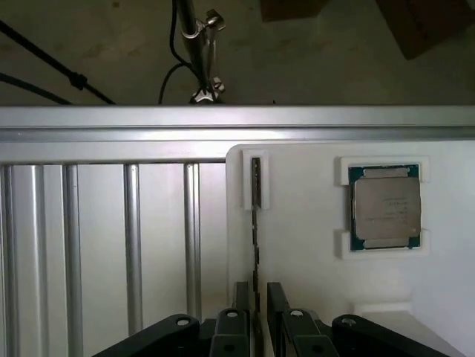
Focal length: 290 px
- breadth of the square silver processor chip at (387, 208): 4.2 centimeters
